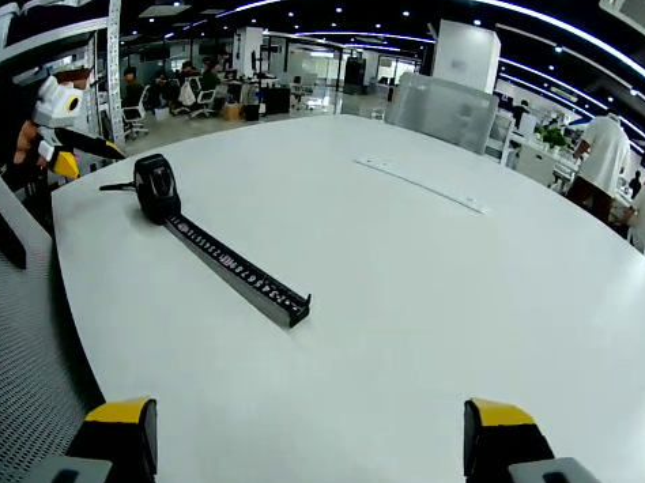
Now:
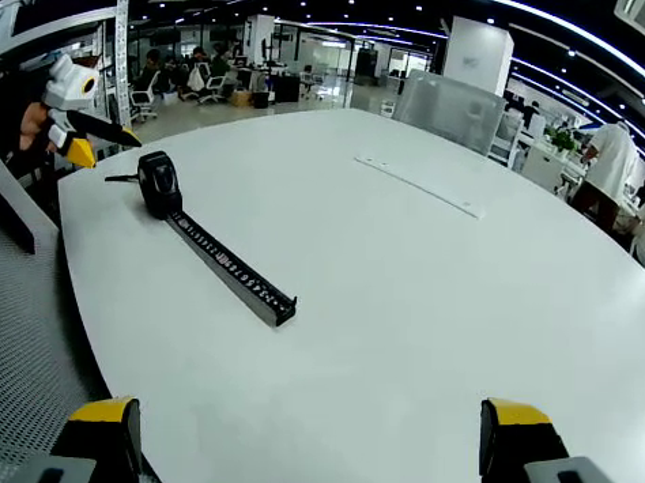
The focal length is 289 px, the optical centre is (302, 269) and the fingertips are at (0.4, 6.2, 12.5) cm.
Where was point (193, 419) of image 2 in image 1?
[203, 426]
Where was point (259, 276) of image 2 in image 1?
[267, 276]
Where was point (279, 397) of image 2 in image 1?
[293, 400]
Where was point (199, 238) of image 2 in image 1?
[200, 241]
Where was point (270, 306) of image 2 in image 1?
[281, 307]
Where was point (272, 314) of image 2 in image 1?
[285, 315]
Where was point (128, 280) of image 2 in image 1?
[126, 287]
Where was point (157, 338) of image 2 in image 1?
[160, 346]
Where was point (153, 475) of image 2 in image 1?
out of view
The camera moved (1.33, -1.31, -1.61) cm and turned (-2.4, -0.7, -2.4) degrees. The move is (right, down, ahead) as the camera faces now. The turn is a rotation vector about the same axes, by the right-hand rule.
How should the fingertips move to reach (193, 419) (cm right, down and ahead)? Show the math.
Same point in image 1: (203, 426)
Lens distortion: too large to triangulate
Depth by eye ≈ 18.6 cm
Right of the camera ≈ -8.2 cm
Down from the camera ≈ 11.4 cm
From the fingertips = (right, down, depth) - fingertips = (-8.2, 11.4, 18.6) - (0.4, 6.2, 12.5) = (-8.6, 5.2, 6.1) cm
If I closed now, would that point be between the fingertips? no
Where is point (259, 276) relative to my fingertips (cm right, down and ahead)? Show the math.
Same point in image 1: (267, 276)
Lens distortion: small
With the camera's turn undone = (267, 276) rotated by (2.4, 0.7, 2.4) degrees = (271, 262)
Disparity in y = 262 - 276 = -14 px
Pixels from centre = 262 - 269 = -7 px
Depth = (focal length * move down - pixels from centre * move ahead) / disparity = (289 * (-1.31) - (-7) * (-1.61)) / (-14) = (-378.59 - 11.27) / (-14) = -389.86 / (-14) = 27.8 cm
Right of the camera = (x - centre x) * depth / focal length = (259 - 302) * 27.8 / 289 = -4.1 cm
Down from the camera = (y - centre y) * depth / focal length = (276 - 269) * 27.8 / 289 = 0.7 cm
From the fingertips = (right, down, depth) - fingertips = (-4.1, 0.7, 27.8) - (0.4, 6.2, 12.5) = (-4.5, -5.5, 15.3) cm
If I closed now, would that point be between the fingertips? no
